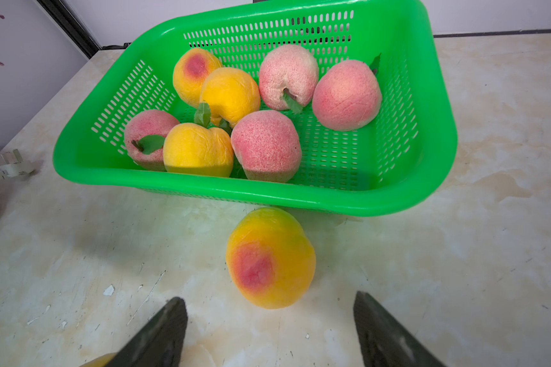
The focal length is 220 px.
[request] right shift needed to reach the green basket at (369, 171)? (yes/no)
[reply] Yes.
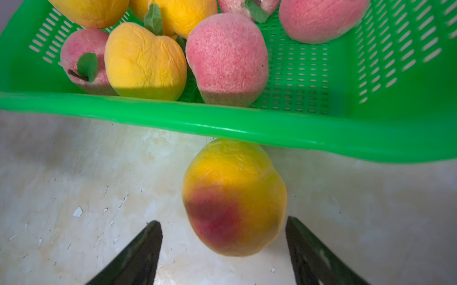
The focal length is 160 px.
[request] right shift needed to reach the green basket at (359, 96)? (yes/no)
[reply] Yes.
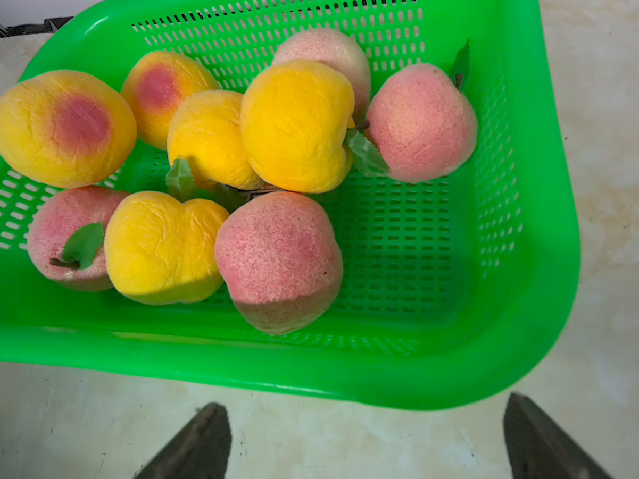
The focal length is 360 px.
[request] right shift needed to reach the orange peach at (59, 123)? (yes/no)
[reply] No.
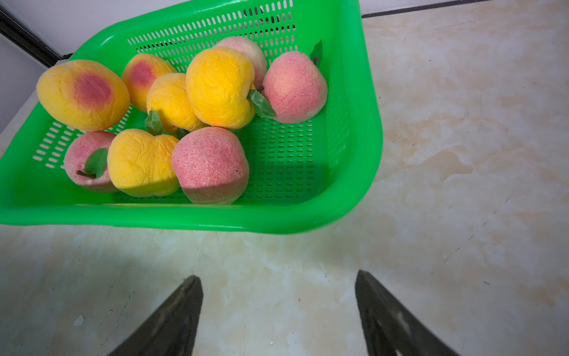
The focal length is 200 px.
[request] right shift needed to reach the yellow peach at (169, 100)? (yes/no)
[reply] No.
